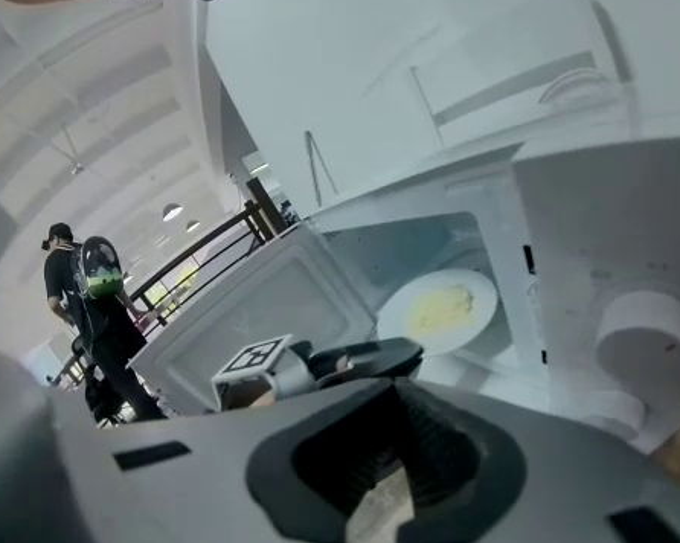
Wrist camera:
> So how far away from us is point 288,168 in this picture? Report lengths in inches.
It's 47.2 inches away.
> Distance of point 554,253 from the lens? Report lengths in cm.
Point 554,253 sits about 6.1 centimetres away.
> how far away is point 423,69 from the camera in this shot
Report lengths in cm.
About 33.8 centimetres from the camera.
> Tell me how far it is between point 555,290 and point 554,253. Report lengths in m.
~0.019 metres
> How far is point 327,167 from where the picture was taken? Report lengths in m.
Estimated at 0.874 metres.
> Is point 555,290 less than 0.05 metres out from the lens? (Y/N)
N
